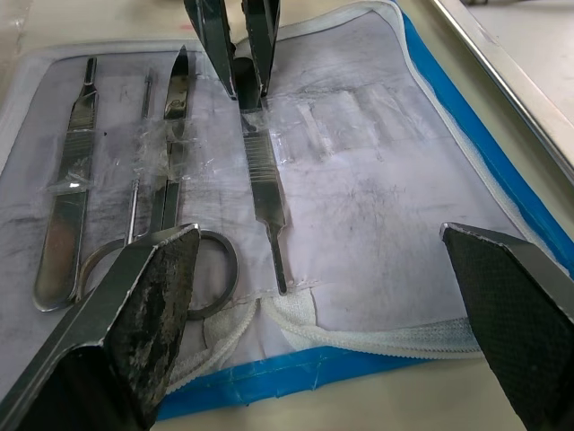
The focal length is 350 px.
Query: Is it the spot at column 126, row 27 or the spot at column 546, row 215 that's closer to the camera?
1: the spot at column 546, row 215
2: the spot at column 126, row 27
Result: 1
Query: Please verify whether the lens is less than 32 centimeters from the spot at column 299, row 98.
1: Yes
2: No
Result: 1
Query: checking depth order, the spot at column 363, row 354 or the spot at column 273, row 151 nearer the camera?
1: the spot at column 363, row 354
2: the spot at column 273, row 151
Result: 1
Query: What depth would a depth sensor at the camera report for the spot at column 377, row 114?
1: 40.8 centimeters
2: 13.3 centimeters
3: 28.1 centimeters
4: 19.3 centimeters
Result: 2
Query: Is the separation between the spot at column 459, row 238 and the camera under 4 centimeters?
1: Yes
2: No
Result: 2
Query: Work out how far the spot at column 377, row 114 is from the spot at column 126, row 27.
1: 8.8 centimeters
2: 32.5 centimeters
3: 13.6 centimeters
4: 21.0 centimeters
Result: 3
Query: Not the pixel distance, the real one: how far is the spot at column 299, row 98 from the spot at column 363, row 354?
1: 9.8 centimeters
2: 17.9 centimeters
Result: 1
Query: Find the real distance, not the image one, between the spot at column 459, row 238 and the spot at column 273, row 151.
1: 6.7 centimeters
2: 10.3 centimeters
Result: 1
